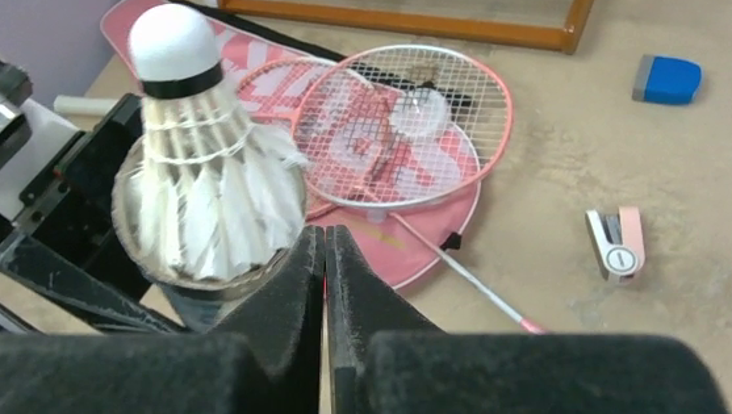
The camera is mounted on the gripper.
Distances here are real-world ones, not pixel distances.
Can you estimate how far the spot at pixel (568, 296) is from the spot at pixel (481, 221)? 10.3 cm
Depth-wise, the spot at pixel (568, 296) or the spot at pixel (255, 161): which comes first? the spot at pixel (255, 161)
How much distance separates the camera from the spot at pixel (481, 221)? 55.3 cm
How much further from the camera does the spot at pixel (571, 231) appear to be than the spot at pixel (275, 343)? 44.8 cm
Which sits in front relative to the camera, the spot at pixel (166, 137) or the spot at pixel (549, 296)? the spot at pixel (166, 137)
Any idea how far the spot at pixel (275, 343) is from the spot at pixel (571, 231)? 48.9 cm
